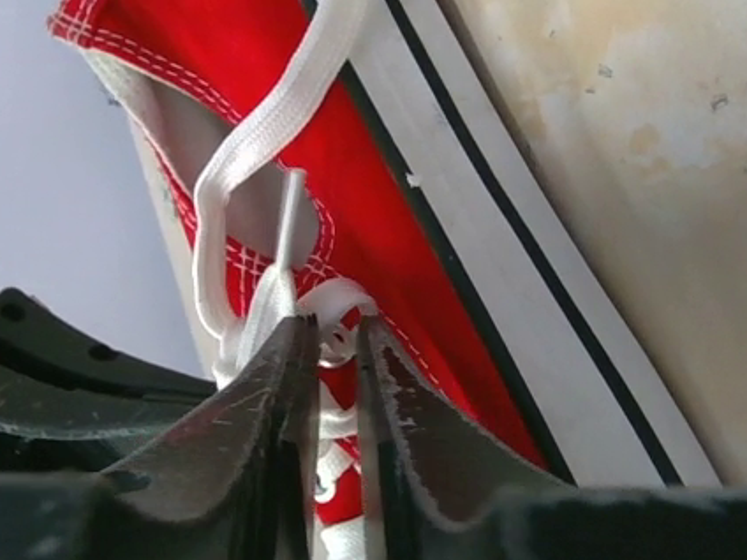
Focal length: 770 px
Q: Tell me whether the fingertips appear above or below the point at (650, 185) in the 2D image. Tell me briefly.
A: In the 2D image, the fingertips are below the point at (650, 185).
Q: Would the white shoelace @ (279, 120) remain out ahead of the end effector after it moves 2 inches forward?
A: No.
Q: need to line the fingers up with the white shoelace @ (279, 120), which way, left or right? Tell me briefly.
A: Easy: left.
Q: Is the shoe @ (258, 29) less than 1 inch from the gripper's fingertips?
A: No.
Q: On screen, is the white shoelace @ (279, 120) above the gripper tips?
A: Yes.
